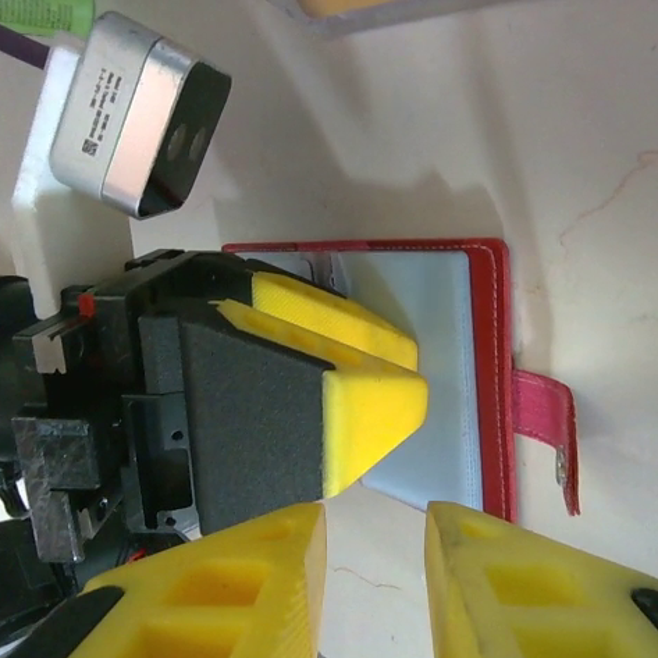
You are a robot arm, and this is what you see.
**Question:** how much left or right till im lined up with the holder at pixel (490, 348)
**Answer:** From here, 3.5 centimetres to the right.

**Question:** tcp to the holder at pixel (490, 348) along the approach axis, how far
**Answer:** It's 7.7 centimetres.

